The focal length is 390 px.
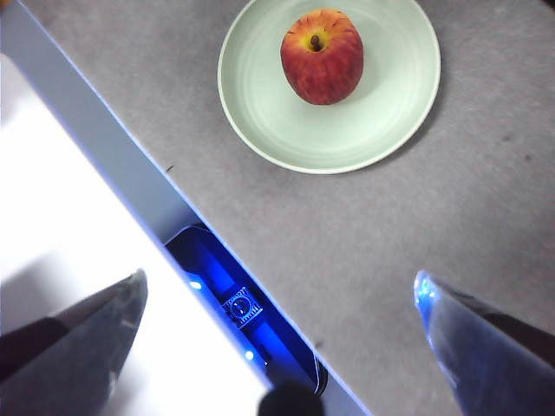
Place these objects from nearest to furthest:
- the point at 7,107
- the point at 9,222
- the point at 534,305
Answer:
the point at 534,305 < the point at 9,222 < the point at 7,107

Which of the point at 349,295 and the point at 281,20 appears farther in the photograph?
the point at 281,20

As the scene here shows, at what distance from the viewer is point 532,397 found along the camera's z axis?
82mm

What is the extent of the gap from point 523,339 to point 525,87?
1.134 feet

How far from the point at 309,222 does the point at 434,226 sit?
11.2 centimetres

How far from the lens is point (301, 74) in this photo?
0.319 metres

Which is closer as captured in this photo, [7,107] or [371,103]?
[371,103]

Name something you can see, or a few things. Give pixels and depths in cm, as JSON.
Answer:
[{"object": "plate", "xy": [381, 113], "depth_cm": 36.6}, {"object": "apple", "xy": [321, 57], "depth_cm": 30.9}]

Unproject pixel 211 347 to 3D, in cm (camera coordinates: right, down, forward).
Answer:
(-6.6, 12.6, 35.2)

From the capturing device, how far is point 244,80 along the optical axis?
1.292 feet

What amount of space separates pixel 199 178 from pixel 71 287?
16.0 cm

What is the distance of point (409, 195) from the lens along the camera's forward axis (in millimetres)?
356

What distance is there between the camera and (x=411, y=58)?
0.366 m

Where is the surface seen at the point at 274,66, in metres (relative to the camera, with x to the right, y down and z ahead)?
(-0.010, -0.141, 0.392)

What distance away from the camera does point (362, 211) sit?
359mm

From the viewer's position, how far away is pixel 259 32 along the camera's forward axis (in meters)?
0.400

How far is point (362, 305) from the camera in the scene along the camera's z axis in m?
0.345

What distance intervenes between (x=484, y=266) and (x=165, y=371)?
11.62 inches
